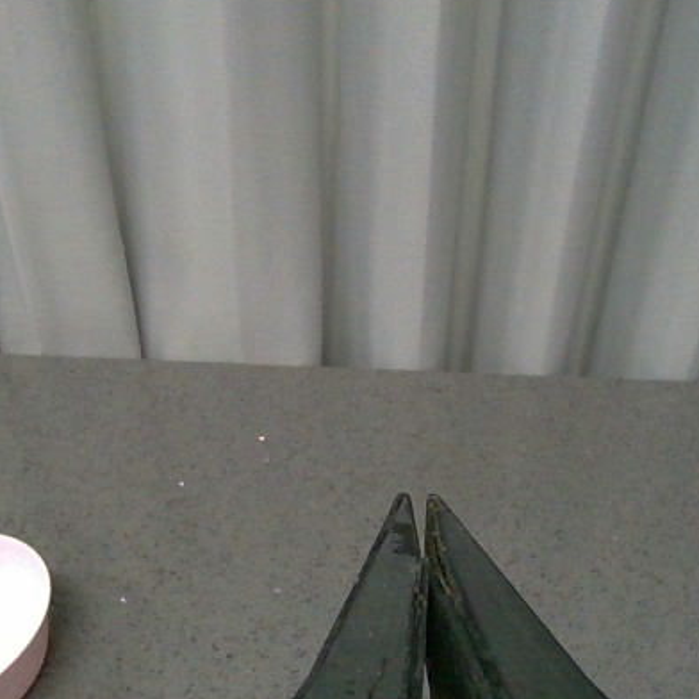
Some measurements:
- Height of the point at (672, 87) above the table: 0.26 meters.
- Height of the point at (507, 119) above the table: 0.23 meters.
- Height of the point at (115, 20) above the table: 0.31 meters.
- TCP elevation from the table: 0.29 meters.
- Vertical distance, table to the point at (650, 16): 0.31 meters.
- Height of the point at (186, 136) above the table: 0.22 meters.
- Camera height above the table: 0.36 meters.
